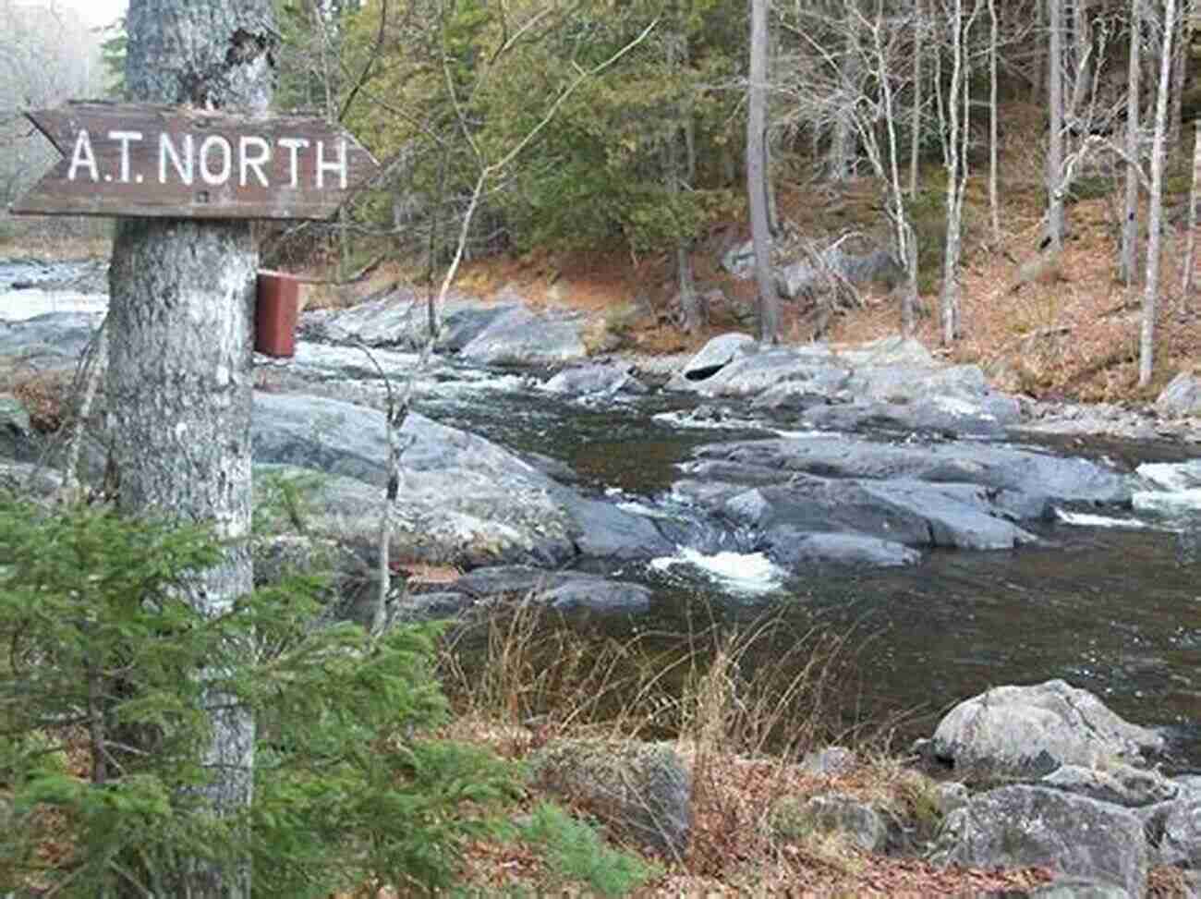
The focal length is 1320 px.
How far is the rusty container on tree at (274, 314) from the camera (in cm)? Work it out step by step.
Edge pixels: (278, 271), (273, 358)
Physical span ≈ 19.6 cm
Span in the image = √((278 - 273)² + (358 - 271)²) = 87 px
Depth = focal length · physical span / span in the image = 1320 · 19.6 / 87 = 297.4 cm
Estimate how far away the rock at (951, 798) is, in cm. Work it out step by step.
Edge pixels: (935, 791), (973, 791)
Physical span ≈ 17.8 cm
Span in the image = 973 - 935 = 38 px
Depth = focal length · physical span / span in the image = 1320 · 17.8 / 38 = 618.3 cm
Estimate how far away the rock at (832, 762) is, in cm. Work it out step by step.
Edge pixels: (802, 760), (856, 760)
Physical span ≈ 26.4 cm
Span in the image = 856 - 802 = 54 px
Depth = focal length · physical span / span in the image = 1320 · 26.4 / 54 = 645.3 cm
